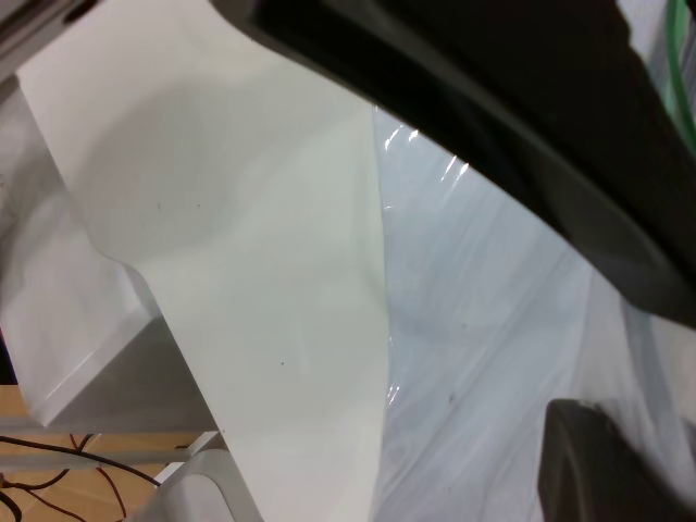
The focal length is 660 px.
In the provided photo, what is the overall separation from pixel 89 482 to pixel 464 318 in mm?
1391

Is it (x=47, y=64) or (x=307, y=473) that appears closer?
(x=307, y=473)

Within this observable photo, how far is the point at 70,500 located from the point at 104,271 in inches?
33.27

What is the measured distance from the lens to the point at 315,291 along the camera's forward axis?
355mm

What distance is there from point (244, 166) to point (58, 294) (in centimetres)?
63.6

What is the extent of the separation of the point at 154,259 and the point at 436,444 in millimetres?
222

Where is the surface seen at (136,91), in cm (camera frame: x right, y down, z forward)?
(-14.4, -12.3, 46.8)

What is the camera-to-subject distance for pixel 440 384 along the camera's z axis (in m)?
0.306

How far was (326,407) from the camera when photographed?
1.107 ft

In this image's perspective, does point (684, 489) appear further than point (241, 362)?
No

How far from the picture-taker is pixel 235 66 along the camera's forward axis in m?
0.420

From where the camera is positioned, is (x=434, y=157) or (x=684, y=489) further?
(x=434, y=157)

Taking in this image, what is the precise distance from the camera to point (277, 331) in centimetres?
36.3

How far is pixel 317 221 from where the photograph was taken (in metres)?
0.363

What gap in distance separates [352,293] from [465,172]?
8.3cm

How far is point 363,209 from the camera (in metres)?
0.348

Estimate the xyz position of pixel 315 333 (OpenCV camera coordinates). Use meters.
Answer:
(-0.014, 0.035, 0.350)

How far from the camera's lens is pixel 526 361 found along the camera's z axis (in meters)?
0.286

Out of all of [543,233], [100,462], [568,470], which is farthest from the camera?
[100,462]

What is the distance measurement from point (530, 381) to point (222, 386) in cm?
17.5

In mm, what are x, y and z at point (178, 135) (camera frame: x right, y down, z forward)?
(-107, -86, 436)

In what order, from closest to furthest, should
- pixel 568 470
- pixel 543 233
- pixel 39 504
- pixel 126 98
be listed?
pixel 568 470, pixel 543 233, pixel 126 98, pixel 39 504

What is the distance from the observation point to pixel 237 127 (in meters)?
0.409
